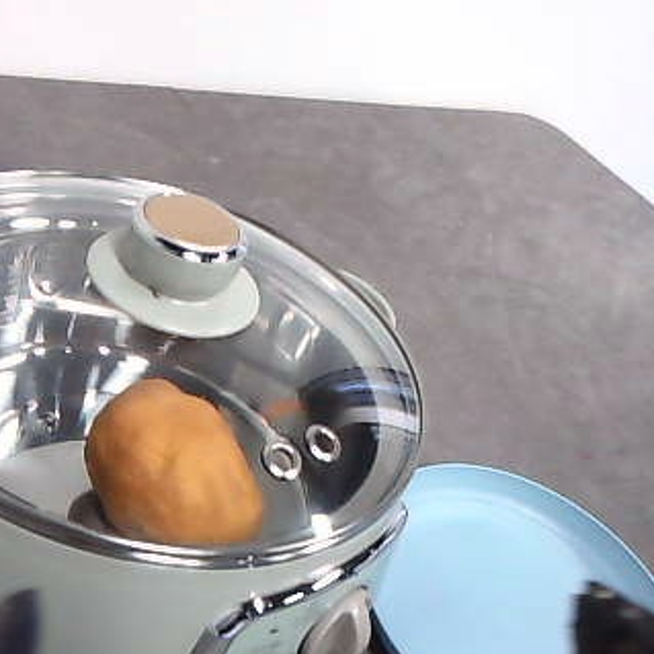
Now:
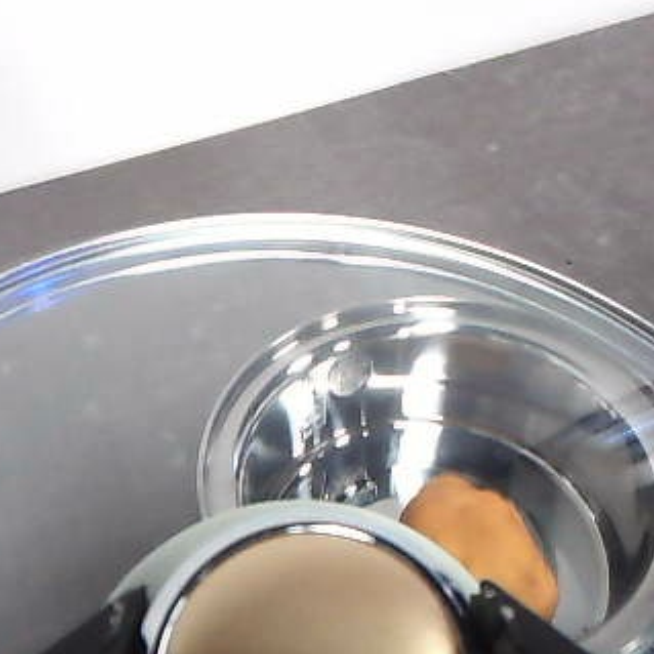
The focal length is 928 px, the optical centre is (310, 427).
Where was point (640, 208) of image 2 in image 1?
[346, 242]
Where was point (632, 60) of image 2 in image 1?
[345, 131]
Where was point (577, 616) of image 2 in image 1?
[285, 522]
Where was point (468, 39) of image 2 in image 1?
[200, 65]
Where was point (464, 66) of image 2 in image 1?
[193, 89]
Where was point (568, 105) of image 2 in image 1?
[287, 147]
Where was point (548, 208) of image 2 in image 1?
[263, 221]
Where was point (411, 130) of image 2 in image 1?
[134, 123]
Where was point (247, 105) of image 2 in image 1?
out of view
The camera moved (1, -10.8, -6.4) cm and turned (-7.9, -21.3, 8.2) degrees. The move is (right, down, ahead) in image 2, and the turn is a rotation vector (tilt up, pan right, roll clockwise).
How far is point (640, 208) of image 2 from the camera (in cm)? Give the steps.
Match in image 1: (346, 242)
Lens distortion: small
Corrected for the turn = (346, 242) rotated by (7.9, 21.3, -8.2) degrees = (681, 50)
Shift in y = 50 - 208 = -158 px
Pixels from centre = 50 - 427 = -377 px
Depth = (focal length * move down - pixels from centre * move ahead) / shift = (928 * (-10.8) - (-377) * (-6.4)) / (-158) = (-10022.4 - 2412.8) / (-158) = -12435.2 / (-158) = 78.7 cm
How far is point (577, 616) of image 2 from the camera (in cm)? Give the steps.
Match in image 1: (285, 522)
Lens distortion: small
Corrected for the turn = (285, 522) rotated by (7.9, 21.3, -8.2) degrees = (647, 371)
Shift in y = 371 - 616 = -245 px
Pixels from centre = 371 - 427 = -56 px
Depth = (focal length * move down - pixels from centre * move ahead) / shift = (928 * (-10.8) - (-56) * (-6.4)) / (-245) = (-10022.4 - 358.4) / (-245) = -10380.8 / (-245) = 42.4 cm
